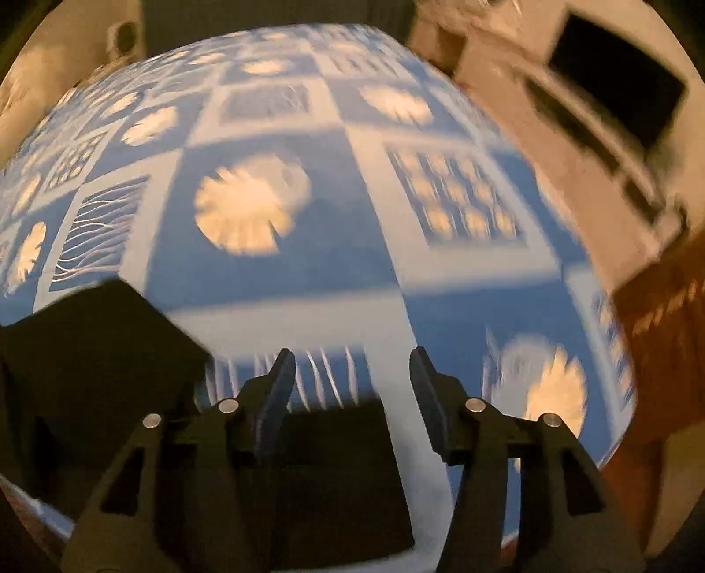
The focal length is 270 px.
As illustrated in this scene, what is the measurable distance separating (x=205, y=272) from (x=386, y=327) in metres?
0.166

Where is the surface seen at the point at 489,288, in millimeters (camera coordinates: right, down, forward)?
(137, 3, 250)

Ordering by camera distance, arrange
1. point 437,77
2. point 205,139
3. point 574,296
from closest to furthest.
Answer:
point 574,296 < point 205,139 < point 437,77

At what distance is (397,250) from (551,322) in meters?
0.195

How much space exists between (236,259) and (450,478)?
26.2cm

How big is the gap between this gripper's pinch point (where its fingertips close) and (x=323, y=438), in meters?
0.088

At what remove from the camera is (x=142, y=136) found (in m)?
0.316

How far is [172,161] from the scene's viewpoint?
28.6cm

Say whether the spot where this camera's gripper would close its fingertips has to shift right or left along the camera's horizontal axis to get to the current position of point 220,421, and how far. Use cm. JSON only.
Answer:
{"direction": "left", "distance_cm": 4.1}

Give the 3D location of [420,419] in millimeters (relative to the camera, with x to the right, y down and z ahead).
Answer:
(51, 103, 187)

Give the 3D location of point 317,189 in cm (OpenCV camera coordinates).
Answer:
(-3.9, -10.2, 27.8)

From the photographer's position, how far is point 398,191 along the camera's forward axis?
0.292 m

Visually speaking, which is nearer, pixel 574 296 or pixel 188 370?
pixel 188 370

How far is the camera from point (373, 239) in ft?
0.842

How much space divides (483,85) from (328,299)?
187.9 cm

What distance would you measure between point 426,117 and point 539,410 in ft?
1.534

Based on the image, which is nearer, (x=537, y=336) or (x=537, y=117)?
(x=537, y=336)

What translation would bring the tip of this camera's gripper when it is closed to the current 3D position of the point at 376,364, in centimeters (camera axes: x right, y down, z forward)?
(1.7, 2.5, 7.4)

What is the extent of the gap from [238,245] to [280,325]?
8.9 centimetres

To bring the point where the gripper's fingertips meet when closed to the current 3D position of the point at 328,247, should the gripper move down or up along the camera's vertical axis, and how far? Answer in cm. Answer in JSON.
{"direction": "up", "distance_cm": 7.1}

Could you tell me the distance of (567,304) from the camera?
258 mm

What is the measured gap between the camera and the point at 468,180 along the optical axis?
12.84 inches

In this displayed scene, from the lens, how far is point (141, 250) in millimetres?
220

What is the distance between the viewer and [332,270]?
0.236 meters

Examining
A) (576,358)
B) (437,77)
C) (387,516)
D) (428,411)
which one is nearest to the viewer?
(428,411)

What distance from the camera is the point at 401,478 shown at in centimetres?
16.3

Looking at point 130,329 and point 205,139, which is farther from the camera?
point 205,139
